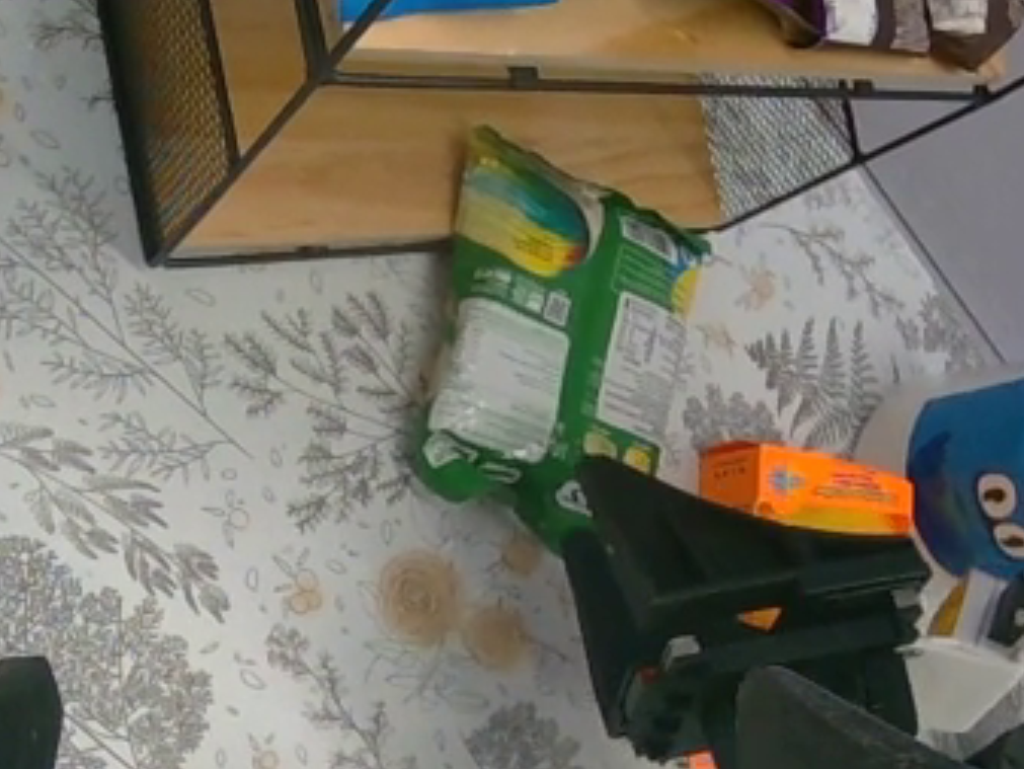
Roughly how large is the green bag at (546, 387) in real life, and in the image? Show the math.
Physical size ≈ 14.4 cm
Edges: (519, 512), (590, 186)
Size in the image = √((590 − 519)² + (512 − 186)²) = 334 px
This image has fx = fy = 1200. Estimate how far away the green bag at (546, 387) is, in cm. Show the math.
Depth = focal length × physical size ÷ size in the image = 1200 × 14.4 ÷ 334 = 51.7 cm
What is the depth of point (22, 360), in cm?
43.2
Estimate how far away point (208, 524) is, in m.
0.460
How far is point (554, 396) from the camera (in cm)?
50.8
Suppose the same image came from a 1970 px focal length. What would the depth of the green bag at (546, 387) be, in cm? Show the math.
Depth = focal length × physical size ÷ size in the image = 1970 × 14.4 ÷ 334 = 84.9 cm
